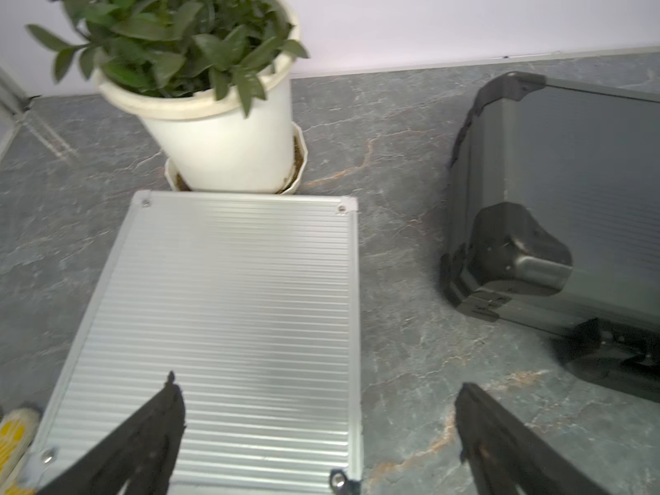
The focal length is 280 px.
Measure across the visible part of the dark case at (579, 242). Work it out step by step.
True span ≈ 20.7 cm
Endpoints: (564, 336), (605, 87)
Apparent span = √((605 − 564)² + (336 − 87)²) = 252 px
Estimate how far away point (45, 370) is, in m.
0.252
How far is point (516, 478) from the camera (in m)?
0.068
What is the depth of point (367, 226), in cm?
30.9
